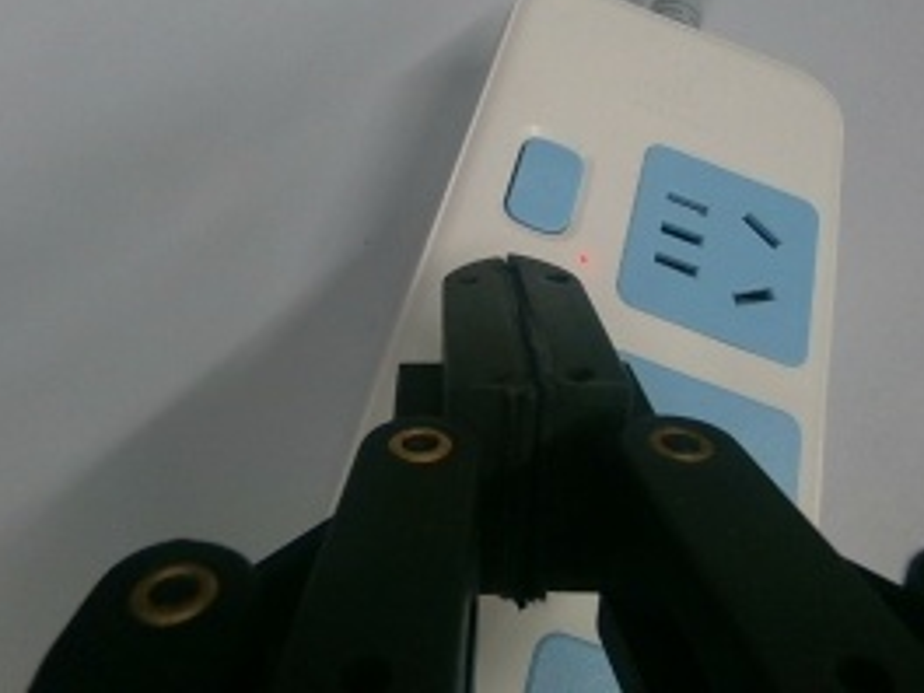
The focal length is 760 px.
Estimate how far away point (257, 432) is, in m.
0.133
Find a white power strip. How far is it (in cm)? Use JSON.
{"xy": [670, 54], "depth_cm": 14.8}
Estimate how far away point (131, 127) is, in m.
0.153
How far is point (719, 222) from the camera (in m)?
0.133
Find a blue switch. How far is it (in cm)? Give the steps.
Position in the image: (544, 183)
Edge pixels: (514, 178), (574, 195)
Apparent size = sqrt((574 - 514)**2 + (195 - 178)**2) = 62 px
True size ~ 1.1 cm
Distance = focal length * true size / apparent size = 760 * 1.1 / 62 = 13.5 cm
